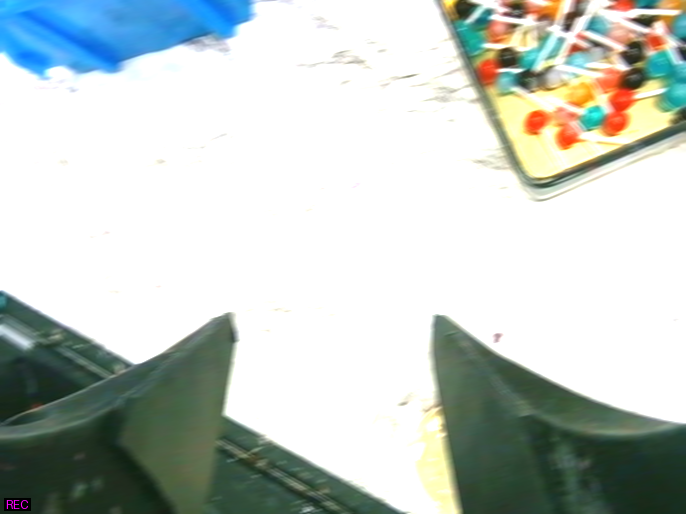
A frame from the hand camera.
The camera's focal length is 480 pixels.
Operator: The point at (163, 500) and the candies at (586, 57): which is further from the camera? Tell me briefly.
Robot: Looks like the candies at (586, 57).
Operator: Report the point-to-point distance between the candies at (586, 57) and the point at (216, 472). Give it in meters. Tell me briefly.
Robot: Roughly 0.410 m in a straight line.
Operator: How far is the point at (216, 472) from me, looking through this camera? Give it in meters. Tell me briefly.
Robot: Close to 0.388 m.
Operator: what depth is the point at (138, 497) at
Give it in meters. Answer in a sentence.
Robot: It's about 0.082 m away.
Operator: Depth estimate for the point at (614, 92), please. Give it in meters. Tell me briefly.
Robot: Approximately 0.298 m.
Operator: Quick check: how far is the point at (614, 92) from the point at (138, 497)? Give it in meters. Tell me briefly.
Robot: 0.334 m
